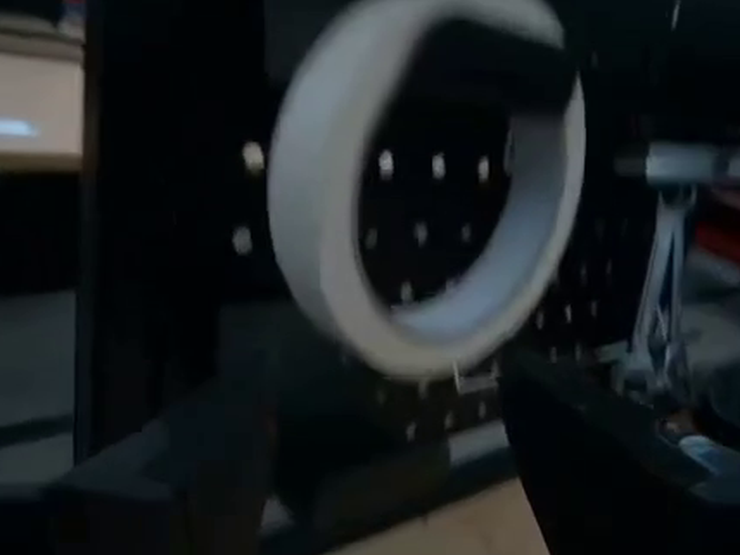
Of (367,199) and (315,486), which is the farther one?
(315,486)

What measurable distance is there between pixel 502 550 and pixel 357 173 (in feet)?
1.032

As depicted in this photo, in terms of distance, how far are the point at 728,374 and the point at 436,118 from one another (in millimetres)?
539

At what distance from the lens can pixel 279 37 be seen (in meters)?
0.182

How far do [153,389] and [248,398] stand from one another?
15.9 cm

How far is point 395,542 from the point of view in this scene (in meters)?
0.340

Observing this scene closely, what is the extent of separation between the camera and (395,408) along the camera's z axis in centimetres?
31.9

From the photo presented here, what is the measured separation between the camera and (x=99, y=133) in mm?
178

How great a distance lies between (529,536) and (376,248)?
0.242 m

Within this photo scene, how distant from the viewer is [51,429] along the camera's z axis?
4.237 feet

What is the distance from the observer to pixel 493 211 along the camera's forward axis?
0.978 ft

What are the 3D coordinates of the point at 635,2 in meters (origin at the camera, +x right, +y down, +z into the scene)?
(0.136, -0.141, 0.293)

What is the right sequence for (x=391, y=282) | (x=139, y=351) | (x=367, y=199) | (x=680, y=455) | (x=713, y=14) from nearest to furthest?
(x=680, y=455) → (x=139, y=351) → (x=367, y=199) → (x=391, y=282) → (x=713, y=14)

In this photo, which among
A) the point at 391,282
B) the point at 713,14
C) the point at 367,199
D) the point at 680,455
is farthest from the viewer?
the point at 713,14

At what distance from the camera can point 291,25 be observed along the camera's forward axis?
18.3 cm

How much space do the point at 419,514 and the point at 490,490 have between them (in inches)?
2.73

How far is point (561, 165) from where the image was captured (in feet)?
0.574

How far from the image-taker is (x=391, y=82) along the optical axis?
130mm

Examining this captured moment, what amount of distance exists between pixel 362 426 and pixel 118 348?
0.145m

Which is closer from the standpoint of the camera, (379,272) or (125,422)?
(125,422)

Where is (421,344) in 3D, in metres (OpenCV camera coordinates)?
(0.014, 0.018, 0.154)

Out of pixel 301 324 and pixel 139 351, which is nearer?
pixel 139 351

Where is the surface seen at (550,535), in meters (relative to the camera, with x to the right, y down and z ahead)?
(0.028, 0.040, 0.089)
